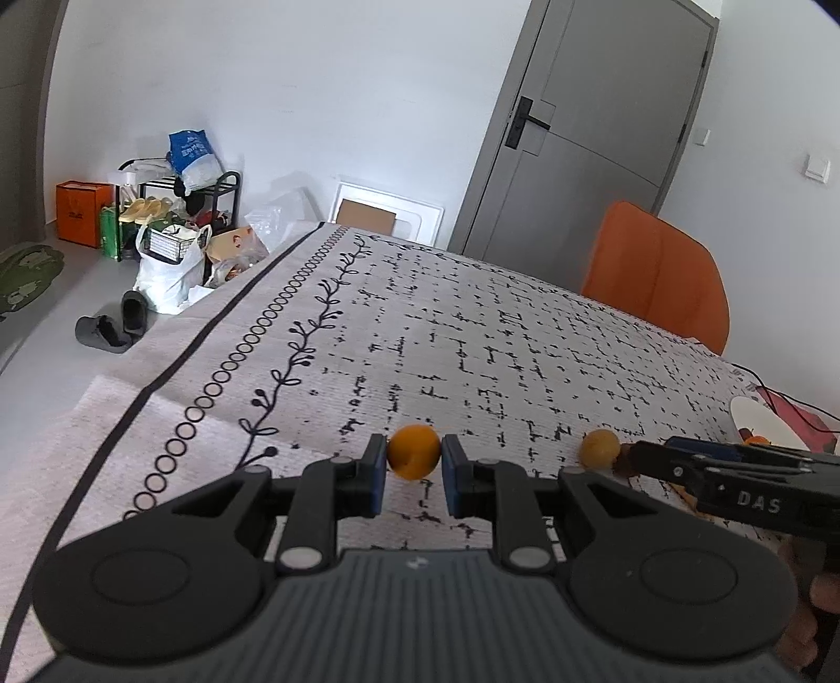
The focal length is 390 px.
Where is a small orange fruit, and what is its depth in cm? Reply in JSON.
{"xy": [414, 450], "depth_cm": 13.8}
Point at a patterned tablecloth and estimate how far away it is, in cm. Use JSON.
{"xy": [472, 342], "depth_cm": 30.6}
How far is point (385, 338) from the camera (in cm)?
27.8
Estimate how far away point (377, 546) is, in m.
0.15
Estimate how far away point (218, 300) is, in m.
0.26
